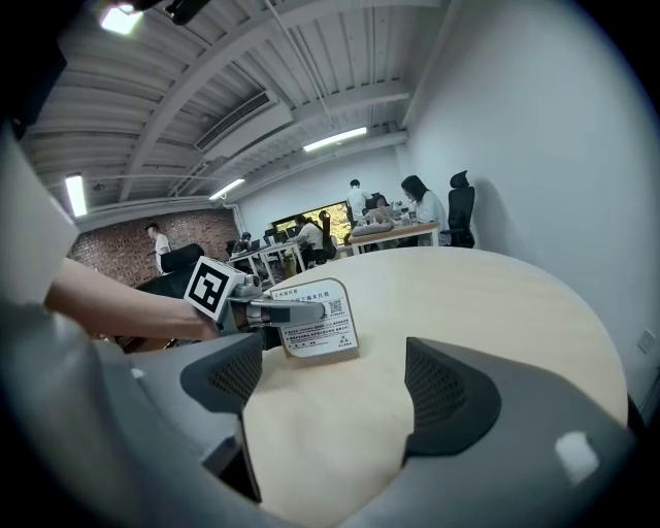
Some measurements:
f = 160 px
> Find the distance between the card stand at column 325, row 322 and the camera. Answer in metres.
Close to 0.233m.
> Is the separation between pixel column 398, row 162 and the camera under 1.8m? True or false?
false
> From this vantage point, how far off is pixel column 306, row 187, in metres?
4.097m.
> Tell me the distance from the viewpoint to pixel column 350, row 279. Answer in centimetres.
Maybe 54.1cm.
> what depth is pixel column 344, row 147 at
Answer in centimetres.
The depth is 294.7cm.
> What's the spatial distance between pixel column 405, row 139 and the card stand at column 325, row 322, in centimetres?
Looks like 391.8cm.
